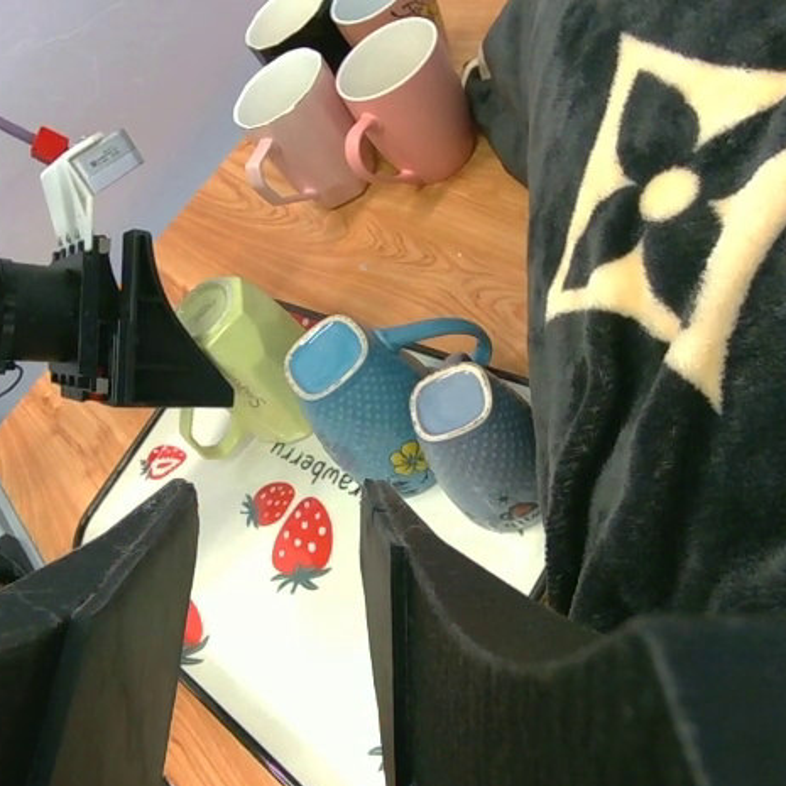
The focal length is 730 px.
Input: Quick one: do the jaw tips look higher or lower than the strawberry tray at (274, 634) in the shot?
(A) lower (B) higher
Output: (B)
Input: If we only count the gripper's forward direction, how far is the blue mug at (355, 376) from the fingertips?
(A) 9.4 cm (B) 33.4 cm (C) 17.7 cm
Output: (C)
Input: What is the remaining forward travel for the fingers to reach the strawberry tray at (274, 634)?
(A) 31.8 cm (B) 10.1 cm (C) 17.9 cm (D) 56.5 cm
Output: (B)
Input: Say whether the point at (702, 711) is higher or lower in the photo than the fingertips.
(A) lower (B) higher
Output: (A)
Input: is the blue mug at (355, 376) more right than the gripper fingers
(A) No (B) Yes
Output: (B)
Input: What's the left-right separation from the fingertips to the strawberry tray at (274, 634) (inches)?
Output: 0.5 in left
